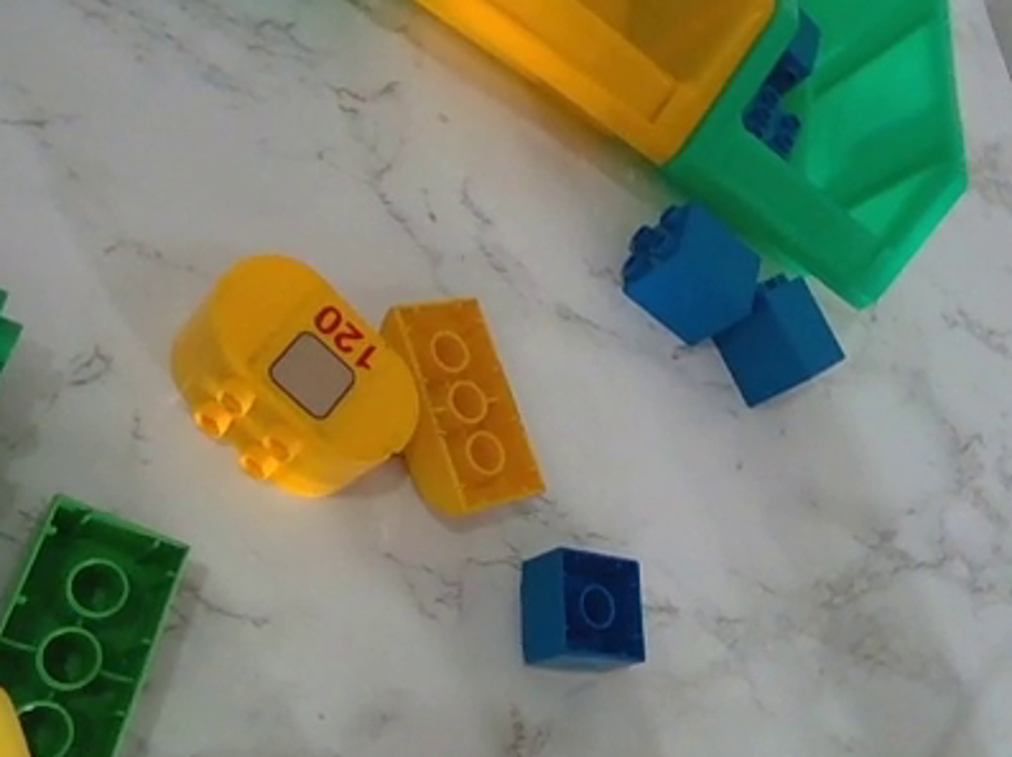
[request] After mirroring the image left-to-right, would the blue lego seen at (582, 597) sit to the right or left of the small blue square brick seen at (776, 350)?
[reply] right
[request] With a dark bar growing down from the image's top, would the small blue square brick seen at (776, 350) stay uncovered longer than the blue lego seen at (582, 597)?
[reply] no
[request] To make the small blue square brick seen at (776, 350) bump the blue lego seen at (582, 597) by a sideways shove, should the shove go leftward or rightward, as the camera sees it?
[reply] leftward
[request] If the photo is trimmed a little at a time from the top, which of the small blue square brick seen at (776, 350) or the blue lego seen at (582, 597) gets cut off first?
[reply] the small blue square brick
